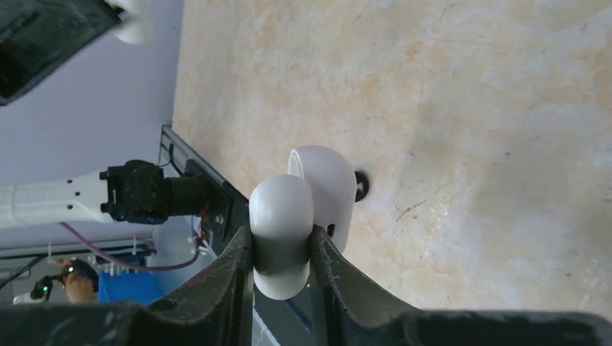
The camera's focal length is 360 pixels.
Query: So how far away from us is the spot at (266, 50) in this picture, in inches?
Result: 17.5 inches.
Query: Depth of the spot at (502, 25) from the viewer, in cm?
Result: 21.9 centimetres.
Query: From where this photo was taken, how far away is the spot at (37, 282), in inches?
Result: 29.4 inches.
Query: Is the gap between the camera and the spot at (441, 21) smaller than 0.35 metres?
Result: Yes.
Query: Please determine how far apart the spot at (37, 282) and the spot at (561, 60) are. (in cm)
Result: 95.5 centimetres.
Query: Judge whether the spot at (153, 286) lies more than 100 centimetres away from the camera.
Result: No.
